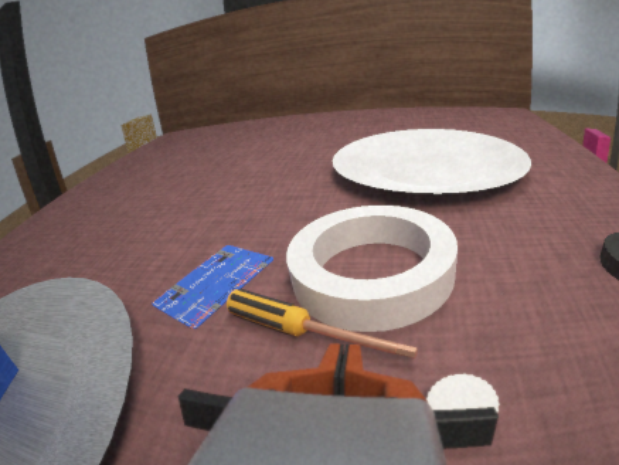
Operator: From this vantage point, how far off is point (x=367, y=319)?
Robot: That's 18.6 centimetres.
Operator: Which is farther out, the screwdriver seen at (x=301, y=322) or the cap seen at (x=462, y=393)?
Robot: The screwdriver is the farther one.
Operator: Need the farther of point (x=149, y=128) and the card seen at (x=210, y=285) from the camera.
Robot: The more distant is point (x=149, y=128).
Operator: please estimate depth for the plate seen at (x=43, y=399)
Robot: That's 16.5 centimetres.
